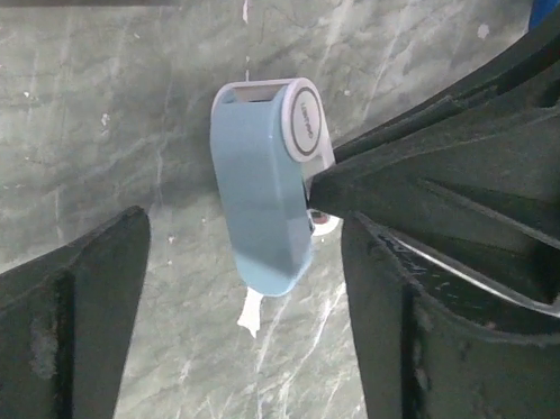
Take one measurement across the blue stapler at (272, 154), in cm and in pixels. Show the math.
Actual span ≈ 6.3 cm
Opposite edges: (257, 82), (298, 279)
Span in the image = √((298 - 257)² + (279 - 82)²) = 201 px
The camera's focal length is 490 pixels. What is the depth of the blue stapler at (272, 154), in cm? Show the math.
Depth = focal length · actual span / span in the image = 490 · 6.3 / 201 = 15.4 cm
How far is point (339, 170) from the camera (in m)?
0.15
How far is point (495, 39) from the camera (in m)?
0.22
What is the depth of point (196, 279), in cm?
18.6
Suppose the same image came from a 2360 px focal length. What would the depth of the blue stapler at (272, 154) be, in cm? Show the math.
Depth = focal length · actual span / span in the image = 2360 · 6.3 / 201 = 74.0 cm
